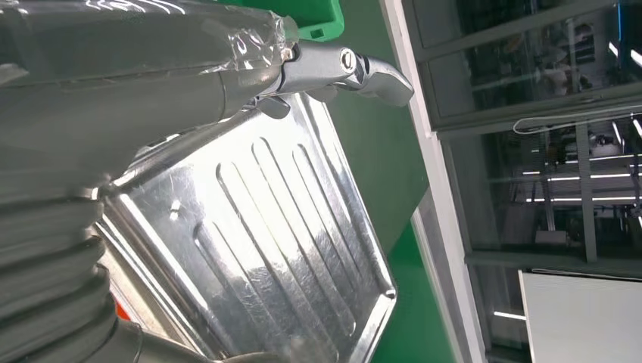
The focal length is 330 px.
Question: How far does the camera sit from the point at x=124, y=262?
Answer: 17.3 centimetres.

